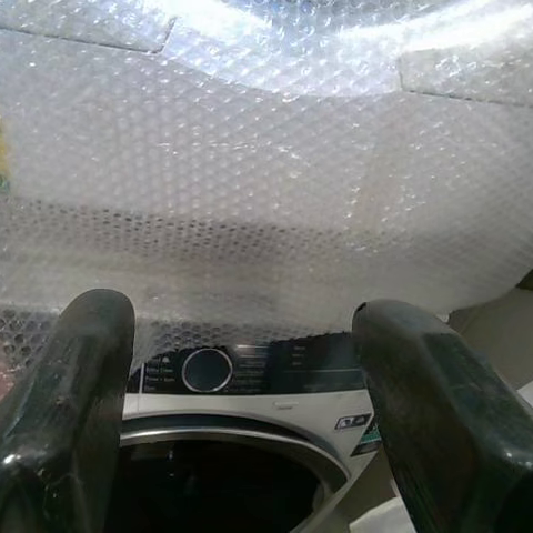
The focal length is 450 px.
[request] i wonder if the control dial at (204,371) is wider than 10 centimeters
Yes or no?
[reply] no
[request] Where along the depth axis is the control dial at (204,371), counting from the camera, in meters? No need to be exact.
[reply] It's 0.45 meters away.
